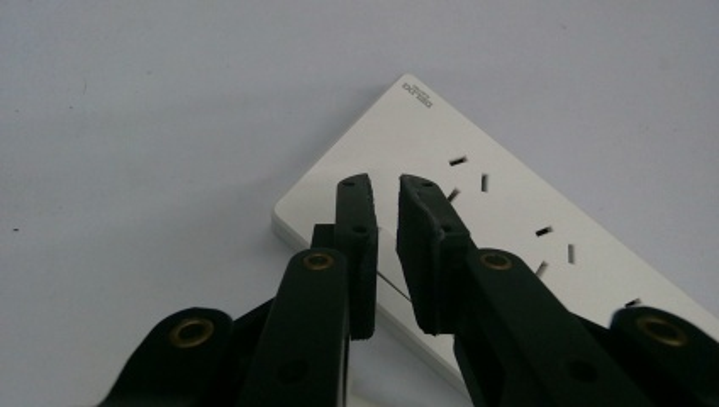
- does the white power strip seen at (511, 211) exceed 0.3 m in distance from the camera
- No.
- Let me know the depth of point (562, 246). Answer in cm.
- 14.4 cm or so.
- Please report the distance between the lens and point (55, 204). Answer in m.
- The camera is 0.142 m from point (55, 204).
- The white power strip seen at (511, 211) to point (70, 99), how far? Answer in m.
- 0.189 m
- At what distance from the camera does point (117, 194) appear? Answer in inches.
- 5.8 in.
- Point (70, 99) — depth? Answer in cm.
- 15.5 cm from the camera.
